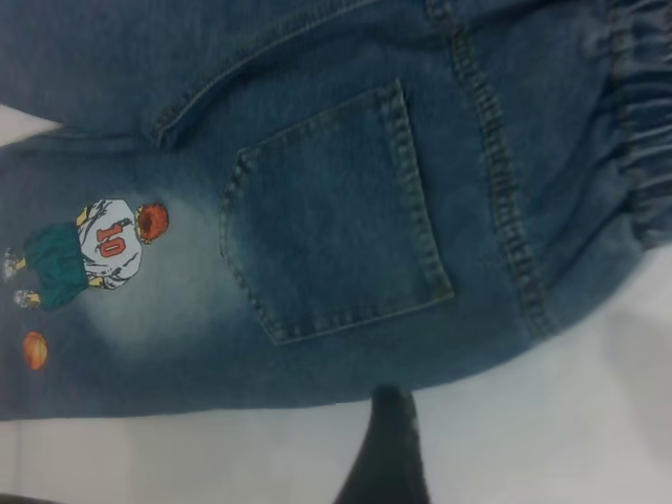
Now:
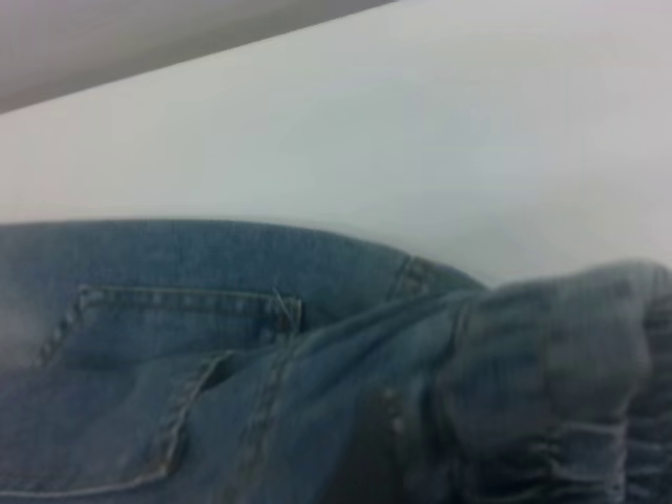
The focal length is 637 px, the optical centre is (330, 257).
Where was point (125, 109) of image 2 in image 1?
out of view
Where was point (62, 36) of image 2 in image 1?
out of view
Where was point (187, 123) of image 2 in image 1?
out of view
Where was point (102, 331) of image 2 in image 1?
out of view
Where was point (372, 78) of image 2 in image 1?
out of view
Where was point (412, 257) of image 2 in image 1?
out of view
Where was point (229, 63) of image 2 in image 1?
out of view
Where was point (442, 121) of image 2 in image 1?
out of view
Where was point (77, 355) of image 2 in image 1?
out of view
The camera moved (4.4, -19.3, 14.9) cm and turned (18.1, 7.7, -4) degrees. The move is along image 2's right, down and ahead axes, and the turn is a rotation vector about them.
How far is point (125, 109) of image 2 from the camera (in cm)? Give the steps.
In image 1: out of view, so can't triangulate
Estimated depth: about 30.0 cm
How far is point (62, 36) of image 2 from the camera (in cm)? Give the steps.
In image 1: out of view, so can't triangulate
Estimated depth: about 33.6 cm
